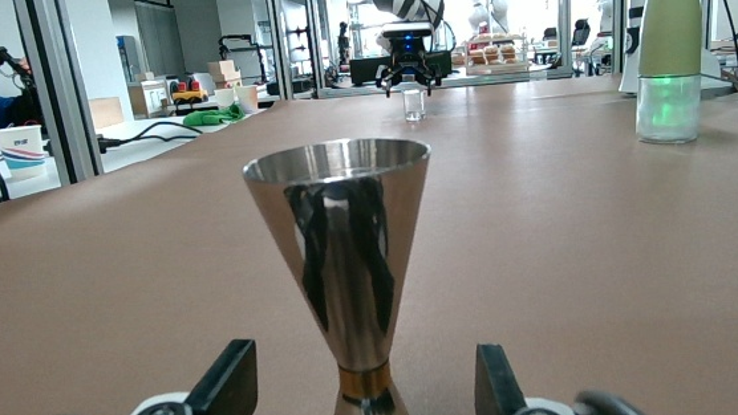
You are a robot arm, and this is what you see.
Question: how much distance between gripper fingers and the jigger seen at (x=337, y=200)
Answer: The fingertips are 3.2 inches from the jigger seen at (x=337, y=200).

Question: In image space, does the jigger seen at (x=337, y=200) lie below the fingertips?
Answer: No.

